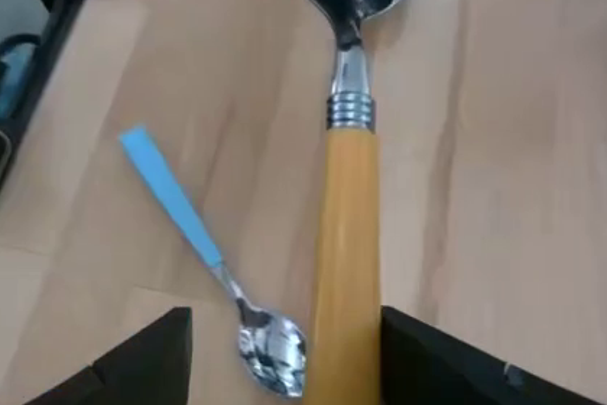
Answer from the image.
1. I'm the arm. In my wrist camera, how far is the spoon at <272, 342> above or below where I'm pointing? Tell me briefly.
You need 5.3cm down.
2. How far forward until the jaws are level with the spoon at <272, 342>? Tell me briefly.
7.5cm forward.
